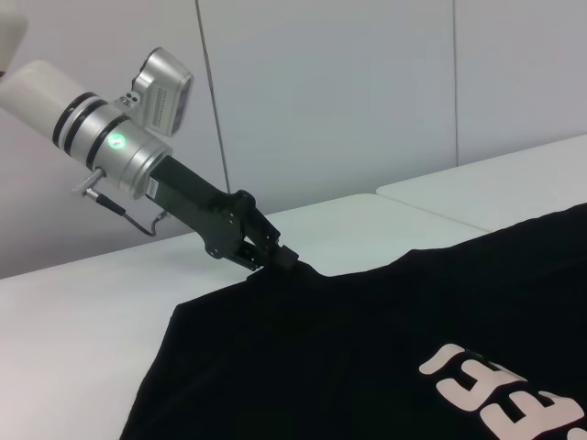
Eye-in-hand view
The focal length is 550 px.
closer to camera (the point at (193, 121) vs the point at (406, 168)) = the point at (193, 121)
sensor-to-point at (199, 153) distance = 777 millimeters
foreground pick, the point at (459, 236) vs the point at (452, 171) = the point at (459, 236)
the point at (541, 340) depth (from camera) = 390 millimeters
